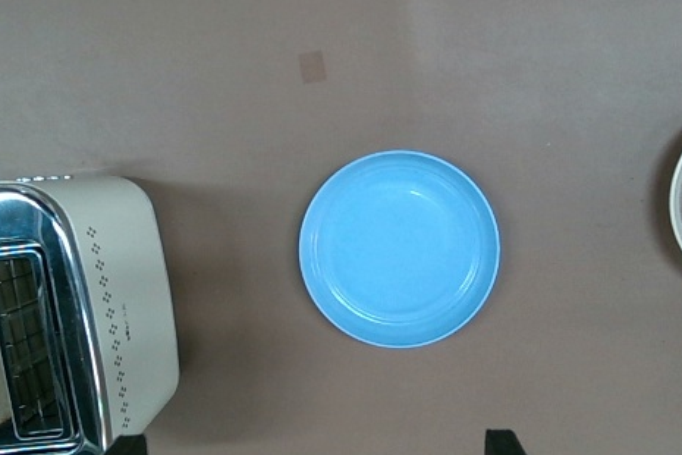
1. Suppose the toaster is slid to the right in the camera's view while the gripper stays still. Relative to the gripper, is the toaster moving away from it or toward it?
Toward it.
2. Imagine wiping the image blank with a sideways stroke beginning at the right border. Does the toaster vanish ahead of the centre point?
No.
